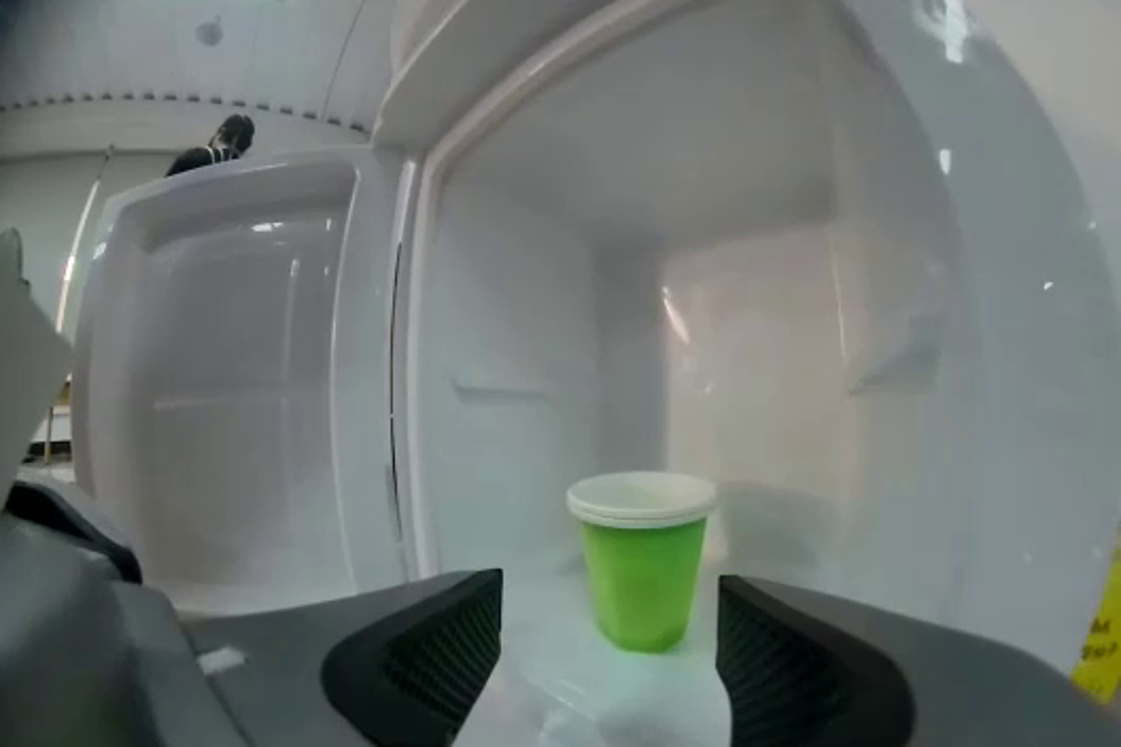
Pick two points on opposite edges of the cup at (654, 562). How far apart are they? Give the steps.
Real span ≈ 5.4 cm
Endpoints: (584, 562), (701, 562)
Apparent span = 701 − 584 = 117 px
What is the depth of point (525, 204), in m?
0.21
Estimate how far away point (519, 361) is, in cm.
22.5
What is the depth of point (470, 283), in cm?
19.3
